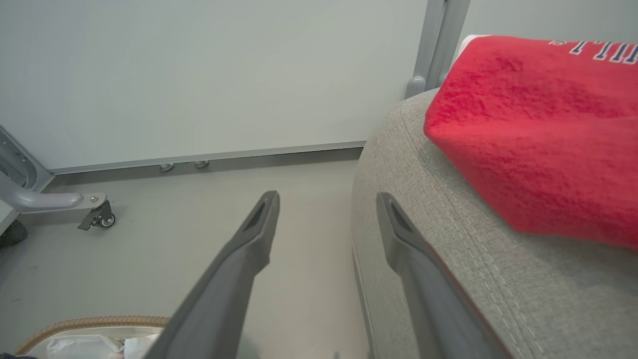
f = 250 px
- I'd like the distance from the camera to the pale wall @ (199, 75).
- Approximately 47.9 cm.
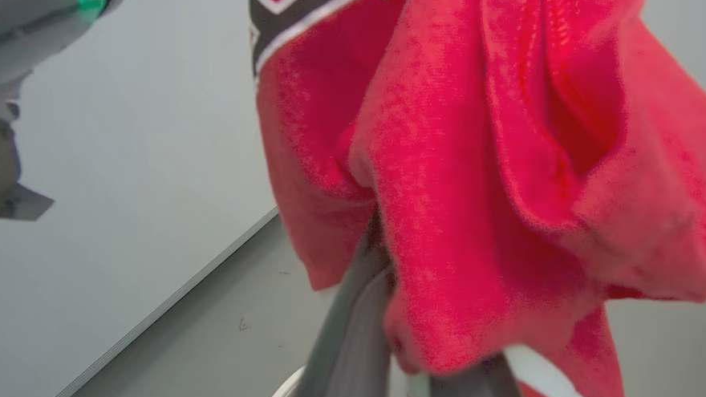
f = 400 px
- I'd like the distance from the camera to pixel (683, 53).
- Approximately 43.7 cm.
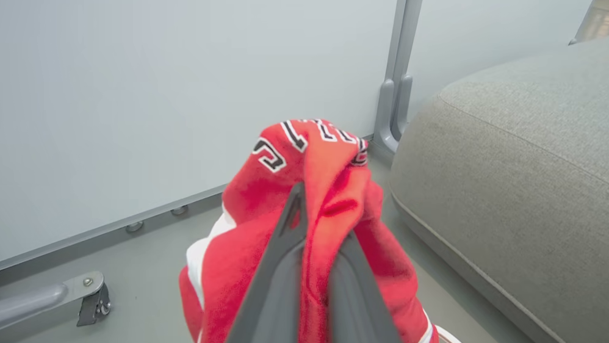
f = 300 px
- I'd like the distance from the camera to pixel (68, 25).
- Approximately 39.0 cm.
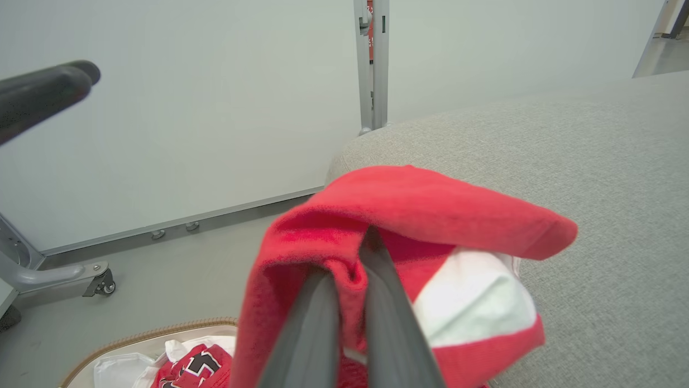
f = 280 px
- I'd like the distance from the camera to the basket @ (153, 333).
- Approximately 41.1 cm.
